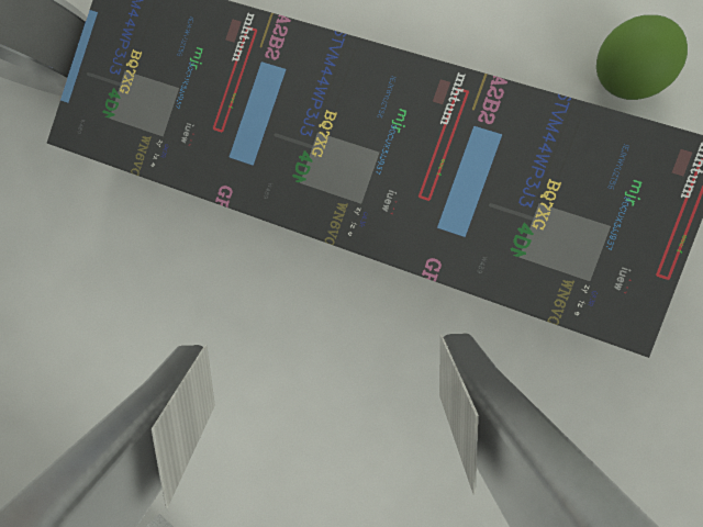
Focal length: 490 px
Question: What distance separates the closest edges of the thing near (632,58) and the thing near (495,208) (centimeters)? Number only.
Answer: 1.9

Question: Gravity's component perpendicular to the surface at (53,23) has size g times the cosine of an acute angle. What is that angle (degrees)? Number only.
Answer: 74

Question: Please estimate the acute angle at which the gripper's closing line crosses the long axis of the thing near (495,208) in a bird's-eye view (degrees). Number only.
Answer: 22

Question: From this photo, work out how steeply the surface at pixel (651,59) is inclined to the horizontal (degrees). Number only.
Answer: 25

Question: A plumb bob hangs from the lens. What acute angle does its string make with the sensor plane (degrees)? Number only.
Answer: 81

